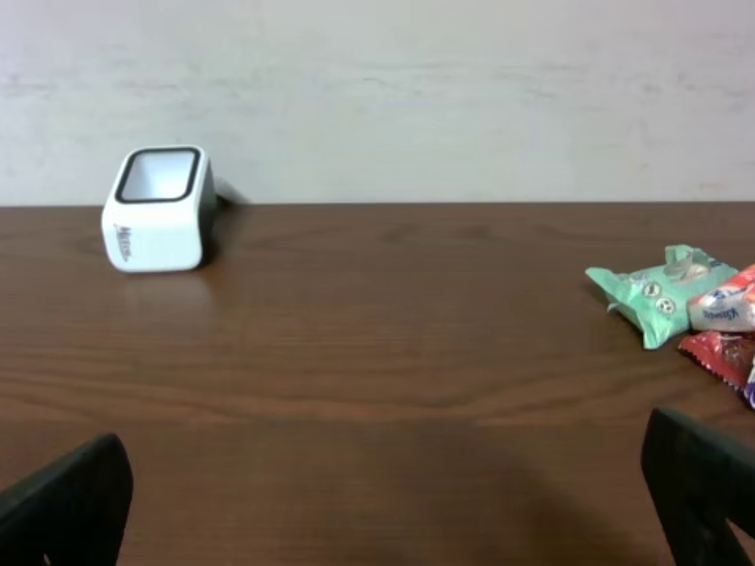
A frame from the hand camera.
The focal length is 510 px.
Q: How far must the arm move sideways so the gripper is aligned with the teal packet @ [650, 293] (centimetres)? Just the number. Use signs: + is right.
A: 20.8
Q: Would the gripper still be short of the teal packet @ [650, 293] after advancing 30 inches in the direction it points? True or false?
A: false
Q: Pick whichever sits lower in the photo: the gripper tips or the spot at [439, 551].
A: the spot at [439, 551]
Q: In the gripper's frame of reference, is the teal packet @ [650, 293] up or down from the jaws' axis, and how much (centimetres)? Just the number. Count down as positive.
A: 9.6
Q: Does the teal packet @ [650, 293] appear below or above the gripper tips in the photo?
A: above
